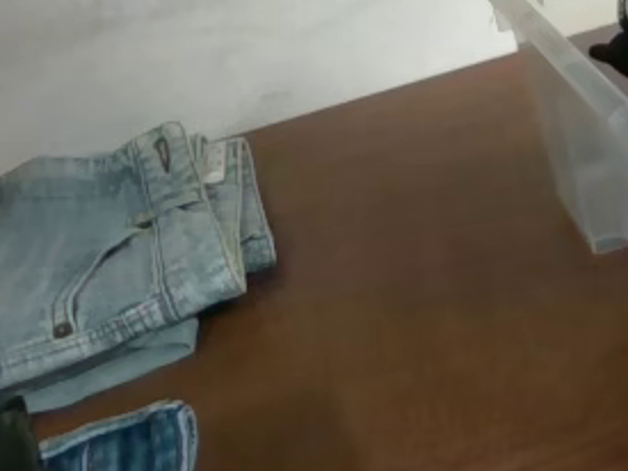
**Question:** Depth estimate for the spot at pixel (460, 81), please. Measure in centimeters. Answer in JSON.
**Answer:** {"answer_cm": 59.4}

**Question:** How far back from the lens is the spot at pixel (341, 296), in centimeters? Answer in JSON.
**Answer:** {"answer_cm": 41.7}

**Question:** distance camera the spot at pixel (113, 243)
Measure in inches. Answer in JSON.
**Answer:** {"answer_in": 19.2}

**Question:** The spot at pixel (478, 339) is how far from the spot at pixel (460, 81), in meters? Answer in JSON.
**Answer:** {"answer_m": 0.301}

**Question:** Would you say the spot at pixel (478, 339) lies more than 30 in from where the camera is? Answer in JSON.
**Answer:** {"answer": false}

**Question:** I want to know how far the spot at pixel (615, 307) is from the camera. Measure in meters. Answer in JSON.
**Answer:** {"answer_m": 0.339}

